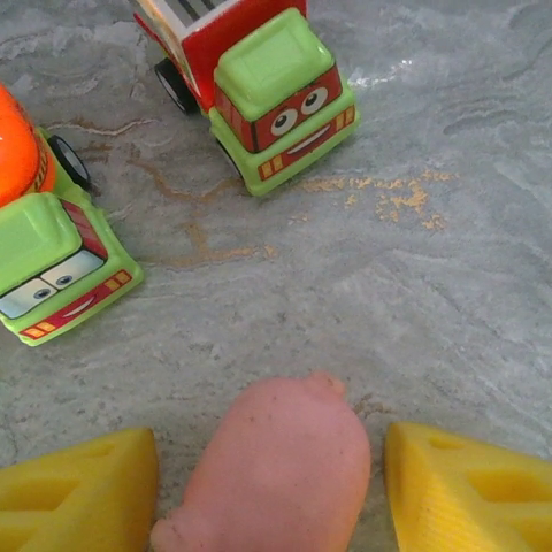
A gripper sweeps horizontally across the image from the left edge to the right edge. Which does it pass first, the orange-topped truck seen at x=13, y=219 or the red-backed truck seen at x=265, y=87?
(A) the orange-topped truck (B) the red-backed truck
Answer:
(A)
For a person standing opposite the camera and facing it, which side of the red-backed truck seen at x=265, y=87 is the orange-topped truck seen at x=13, y=219 on from their point of view, left or right?
(A) left (B) right
Answer:
(B)
Using top-left origin pixel coordinates, which of the orange-topped truck seen at x=13, y=219 or the red-backed truck seen at x=265, y=87 has the minimum vertical coordinate?
(A) the red-backed truck (B) the orange-topped truck
Answer:
(A)
If this photo were flipped upside down, would the orange-topped truck seen at x=13, y=219 appear below the red-backed truck seen at x=265, y=87?
(A) no (B) yes
Answer:
(A)
